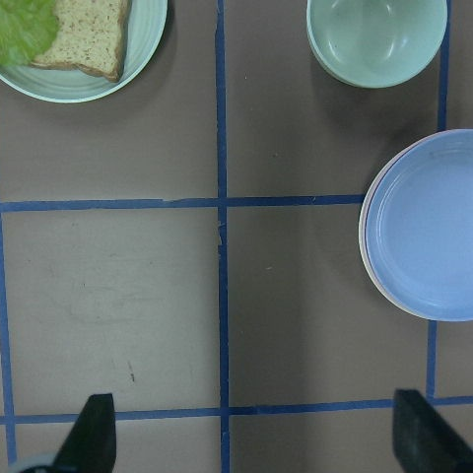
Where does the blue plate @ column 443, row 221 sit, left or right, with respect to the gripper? Right.
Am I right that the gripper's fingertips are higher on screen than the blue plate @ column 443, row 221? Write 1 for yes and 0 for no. 0.
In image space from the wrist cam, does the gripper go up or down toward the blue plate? Up.
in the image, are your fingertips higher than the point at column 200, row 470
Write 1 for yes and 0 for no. 1.
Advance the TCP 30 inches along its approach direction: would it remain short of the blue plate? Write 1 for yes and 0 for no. 0
